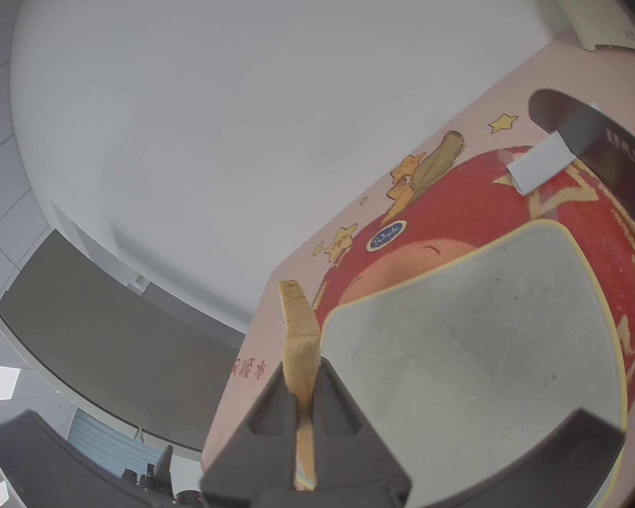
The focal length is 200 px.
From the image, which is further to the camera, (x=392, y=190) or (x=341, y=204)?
(x=341, y=204)

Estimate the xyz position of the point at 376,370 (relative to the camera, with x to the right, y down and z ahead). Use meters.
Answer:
(0.052, 0.099, 0.153)

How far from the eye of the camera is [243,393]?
1.068 ft

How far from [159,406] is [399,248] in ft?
2.944

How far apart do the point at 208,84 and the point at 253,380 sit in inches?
22.57

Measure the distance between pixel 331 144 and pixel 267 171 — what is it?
0.151 metres

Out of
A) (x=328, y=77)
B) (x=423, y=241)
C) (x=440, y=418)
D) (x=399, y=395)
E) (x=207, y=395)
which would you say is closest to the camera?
(x=440, y=418)

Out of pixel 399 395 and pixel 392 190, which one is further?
pixel 392 190

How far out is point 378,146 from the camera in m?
0.330

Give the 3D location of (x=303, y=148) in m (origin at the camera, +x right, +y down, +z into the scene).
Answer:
(-0.026, -0.205, 0.360)

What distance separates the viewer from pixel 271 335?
0.378 metres

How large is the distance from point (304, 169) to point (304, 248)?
0.202 meters

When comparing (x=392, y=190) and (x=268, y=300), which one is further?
(x=268, y=300)

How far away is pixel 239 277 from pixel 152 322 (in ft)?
1.310

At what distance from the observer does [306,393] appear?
6.4cm

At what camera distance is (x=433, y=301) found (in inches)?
5.87

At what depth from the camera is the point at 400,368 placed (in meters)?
0.137

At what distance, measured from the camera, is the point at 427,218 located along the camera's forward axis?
0.213m

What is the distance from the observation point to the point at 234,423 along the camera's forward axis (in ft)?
0.917

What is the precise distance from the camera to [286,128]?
1.100 feet

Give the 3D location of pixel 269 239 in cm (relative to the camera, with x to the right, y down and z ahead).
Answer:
(-13.8, -4.0, 56.1)

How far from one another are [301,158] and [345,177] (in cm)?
9.5

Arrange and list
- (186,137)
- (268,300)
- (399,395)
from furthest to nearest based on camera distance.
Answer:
(268,300), (186,137), (399,395)
